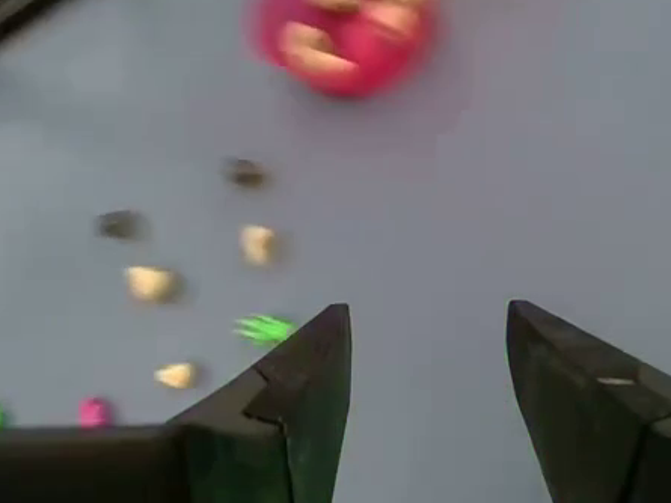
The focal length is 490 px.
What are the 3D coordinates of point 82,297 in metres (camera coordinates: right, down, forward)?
(-0.189, 0.035, 0.388)

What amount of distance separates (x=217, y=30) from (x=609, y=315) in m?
0.348

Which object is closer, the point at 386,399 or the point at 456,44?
the point at 386,399

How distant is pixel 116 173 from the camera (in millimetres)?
406

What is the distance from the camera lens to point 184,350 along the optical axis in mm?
331

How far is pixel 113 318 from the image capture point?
1.205ft

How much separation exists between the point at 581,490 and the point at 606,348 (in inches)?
0.89

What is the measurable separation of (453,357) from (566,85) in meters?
0.158

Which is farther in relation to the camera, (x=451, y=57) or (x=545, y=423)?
(x=451, y=57)

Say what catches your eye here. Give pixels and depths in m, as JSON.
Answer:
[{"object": "pink cup", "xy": [340, 33], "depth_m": 0.332}]

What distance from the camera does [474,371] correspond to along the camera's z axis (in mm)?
243

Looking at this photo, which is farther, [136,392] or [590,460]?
[136,392]

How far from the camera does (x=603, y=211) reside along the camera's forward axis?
232 mm

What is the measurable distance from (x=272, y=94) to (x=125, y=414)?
0.239 meters

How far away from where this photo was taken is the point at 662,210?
0.220m

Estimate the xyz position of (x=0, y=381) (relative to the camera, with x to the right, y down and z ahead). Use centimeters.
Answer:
(-25.9, 10.1, 40.6)

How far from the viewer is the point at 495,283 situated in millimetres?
248

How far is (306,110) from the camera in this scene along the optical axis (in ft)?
1.094
